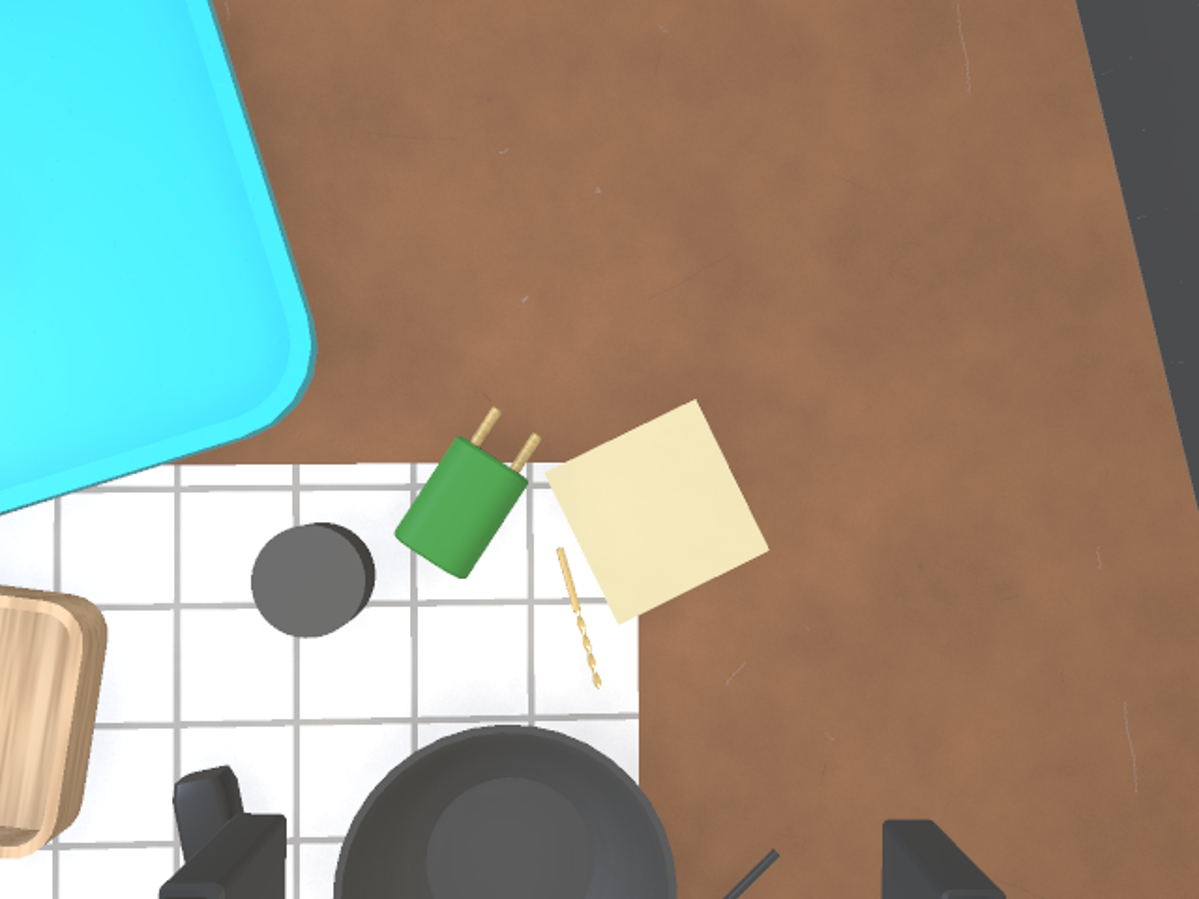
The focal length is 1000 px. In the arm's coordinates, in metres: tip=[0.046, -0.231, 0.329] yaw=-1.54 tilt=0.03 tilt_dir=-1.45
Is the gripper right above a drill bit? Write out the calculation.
Drill bit: pixel (577, 611)
Where the gripper would land: (566, 617)
Error right in the picture ≈ 0.004 m
Error up in the picture ≈ 0.003 m
Picture right, in the arm's axes = (cos(yaw), sin(yaw)) = (cos(-1.54), sin(-1.54)) = (0.031, -1.000)
Picture up, in the arm's axes = (-sin(yaw), cos(yaw)) = (1.000, 0.031)
Move = error right · picture right + error up · picture up = 0.004 · (0.031, -1.000) + 0.003 · (1.000, 0.031) = (0.003, -0.004) m
Goal = tip + move = (0.046, -0.231) + (0.003, -0.004) = (0.049, -0.235) m
Distance to move = √(0.003² + (-0.004)²) = 0.005 m
Lined up (within 0.02 m)? 0.005 < 0.02, so yes
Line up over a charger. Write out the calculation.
Charger: pixel (465, 502)
Where the gripper would land: (566, 617)
Error right in the picture ≈ -0.041 m
Error up in the picture ≈ 0.046 m
Picture right, in the arm's axes = (cos(yaw), sin(yaw)) = (cos(-1.54), sin(-1.54)) = (0.031, -1.000)
Picture up, in the arm's axes = (-sin(yaw), cos(yaw)) = (1.000, 0.031)
Move = error right · picture right + error up · picture up = -0.041 · (0.031, -1.000) + 0.046 · (1.000, 0.031) = (0.045, 0.042) m
Goal = tip + move = (0.046, -0.231) + (0.045, 0.042) = (0.091, -0.189) m
Distance to move = √(0.045² + 0.042²) = 0.062 m
Lined up to begin with (within 0.02 m)? 0.062 ≥ 0.02, so no
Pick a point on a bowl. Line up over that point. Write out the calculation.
Bowl: pixel (506, 825)
Where the gripper would land: (566, 617)
Error right in the picture ≈ -0.023 m
Error up in the picture ≈ -0.083 m
Picture right, in the arm's axes = (cos(yaw), sin(yaw)) = (cos(-1.54), sin(-1.54)) = (0.031, -1.000)
Picture up, in the arm's axes = (-sin(yaw), cos(yaw)) = (1.000, 0.031)
Move = error right · picture right + error up · picture up = -0.023 · (0.031, -1.000) + (-0.083) · (1.000, 0.031) = (-0.084, 0.020) m
Goal = tip + move = (0.046, -0.231) + (-0.084, 0.020) = (-0.038, -0.211) m
Distance to move = √((-0.084)² + 0.020²) = 0.086 m
Lined up to begin with (within 0.02 m)? 0.086 ≥ 0.02, so no
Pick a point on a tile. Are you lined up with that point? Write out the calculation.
Tile: pixel (656, 512)
Where the gripper would land: (566, 617)
Error right in the picture ≈ 0.035 m
Error up in the picture ≈ 0.043 m
Picture right, in the arm's axes = (cos(yaw), sin(yaw)) = (cos(-1.54), sin(-1.54)) = (0.031, -1.000)
Picture up, in the arm's axes = (-sin(yaw), cos(yaw)) = (1.000, 0.031)
Move = error right · picture right + error up · picture up = 0.035 · (0.031, -1.000) + 0.043 · (1.000, 0.031) = (0.044, -0.034) m
Goal = tip + move = (0.046, -0.231) + (0.044, -0.034) = (0.090, -0.265) m
Distance to move = √(0.044² + (-0.034)²) = 0.056 m
Lined up (within 0.02 m)? 0.056 ≥ 0.02, so no
